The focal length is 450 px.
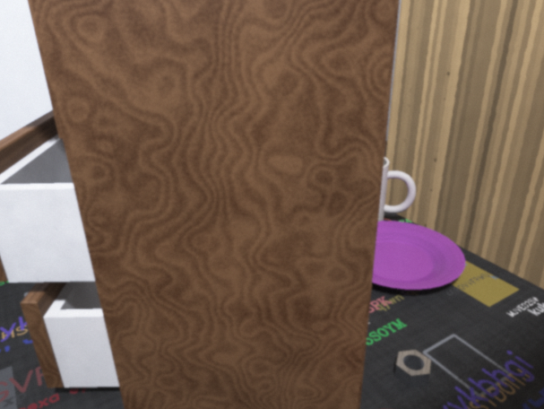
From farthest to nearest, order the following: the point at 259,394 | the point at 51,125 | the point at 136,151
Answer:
the point at 51,125 > the point at 259,394 > the point at 136,151

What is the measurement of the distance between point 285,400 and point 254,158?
0.186 m

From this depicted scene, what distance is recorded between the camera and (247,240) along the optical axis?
26.5cm

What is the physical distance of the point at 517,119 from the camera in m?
0.657

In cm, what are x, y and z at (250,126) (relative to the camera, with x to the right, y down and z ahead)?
(-1.1, -4.1, 23.5)

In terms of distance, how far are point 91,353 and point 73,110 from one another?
191 mm

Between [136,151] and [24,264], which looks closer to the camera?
[136,151]

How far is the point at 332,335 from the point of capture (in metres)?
0.298

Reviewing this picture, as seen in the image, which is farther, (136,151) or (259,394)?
(259,394)

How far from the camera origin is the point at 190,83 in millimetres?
225

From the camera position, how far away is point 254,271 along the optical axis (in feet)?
0.902

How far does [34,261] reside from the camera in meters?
0.297

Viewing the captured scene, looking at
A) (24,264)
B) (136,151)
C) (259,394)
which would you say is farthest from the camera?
(259,394)

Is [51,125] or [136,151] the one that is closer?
[136,151]

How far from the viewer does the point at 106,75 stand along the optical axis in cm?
22.3

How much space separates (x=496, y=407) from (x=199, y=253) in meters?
0.256

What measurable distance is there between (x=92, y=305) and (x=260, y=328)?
171 millimetres

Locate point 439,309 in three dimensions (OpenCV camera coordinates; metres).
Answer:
(0.165, 0.103, 0.442)

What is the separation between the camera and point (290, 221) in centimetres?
26.0

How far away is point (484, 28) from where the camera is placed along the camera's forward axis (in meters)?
0.665

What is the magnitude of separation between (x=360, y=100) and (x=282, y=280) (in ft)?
0.386

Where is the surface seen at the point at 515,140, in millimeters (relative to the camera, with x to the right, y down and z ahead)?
(362, -95, 667)

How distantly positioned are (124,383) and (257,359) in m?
0.097
